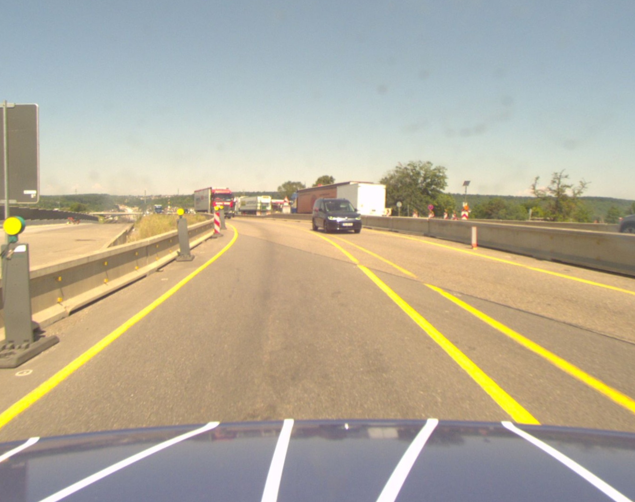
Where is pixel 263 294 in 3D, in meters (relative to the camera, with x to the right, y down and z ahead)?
(-1.02, 0.77, 7.86)

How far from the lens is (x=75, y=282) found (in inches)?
251

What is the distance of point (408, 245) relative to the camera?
1589 centimetres

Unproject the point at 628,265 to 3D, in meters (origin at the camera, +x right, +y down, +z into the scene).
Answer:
(5.85, 0.23, 8.54)

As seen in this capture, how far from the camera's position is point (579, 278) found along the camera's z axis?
909cm

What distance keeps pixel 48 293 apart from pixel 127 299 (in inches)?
80.6

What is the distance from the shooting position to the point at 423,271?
9.97 m

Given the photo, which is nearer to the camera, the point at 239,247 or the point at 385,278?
the point at 385,278

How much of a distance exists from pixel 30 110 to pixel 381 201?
25.1m

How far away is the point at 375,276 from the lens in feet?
30.7

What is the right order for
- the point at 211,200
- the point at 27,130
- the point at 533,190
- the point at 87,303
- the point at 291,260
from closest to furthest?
the point at 87,303 → the point at 27,130 → the point at 291,260 → the point at 211,200 → the point at 533,190

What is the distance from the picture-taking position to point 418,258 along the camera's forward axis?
1215cm

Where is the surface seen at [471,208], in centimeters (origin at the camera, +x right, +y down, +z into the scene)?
(1136, -328, 3256)

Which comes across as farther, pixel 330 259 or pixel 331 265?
pixel 330 259

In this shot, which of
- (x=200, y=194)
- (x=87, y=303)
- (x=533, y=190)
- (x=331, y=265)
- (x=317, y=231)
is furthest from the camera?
(x=533, y=190)

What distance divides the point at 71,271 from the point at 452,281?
6778 millimetres

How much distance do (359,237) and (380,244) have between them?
3562 millimetres

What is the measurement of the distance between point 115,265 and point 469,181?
97.0 ft

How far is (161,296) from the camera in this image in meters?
7.81

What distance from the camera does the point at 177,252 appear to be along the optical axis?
12756 mm

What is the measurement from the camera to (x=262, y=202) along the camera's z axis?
6854cm

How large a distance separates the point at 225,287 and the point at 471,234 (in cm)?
970
